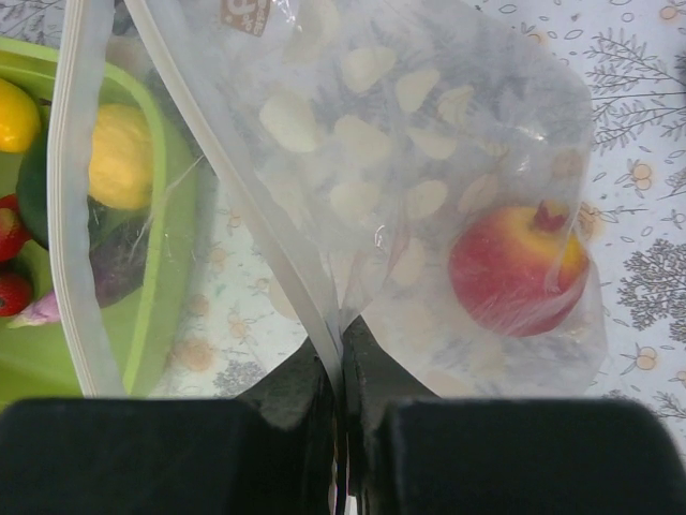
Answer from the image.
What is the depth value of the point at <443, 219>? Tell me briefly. Depth: 318mm.
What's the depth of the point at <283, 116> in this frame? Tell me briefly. I'd say 326mm.
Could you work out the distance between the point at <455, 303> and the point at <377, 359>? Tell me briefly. 230mm or so.
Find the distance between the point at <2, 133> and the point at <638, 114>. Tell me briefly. Straight line: 452mm.
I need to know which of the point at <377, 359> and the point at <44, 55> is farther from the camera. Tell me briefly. The point at <44, 55> is further away.
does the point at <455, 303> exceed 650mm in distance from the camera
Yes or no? no
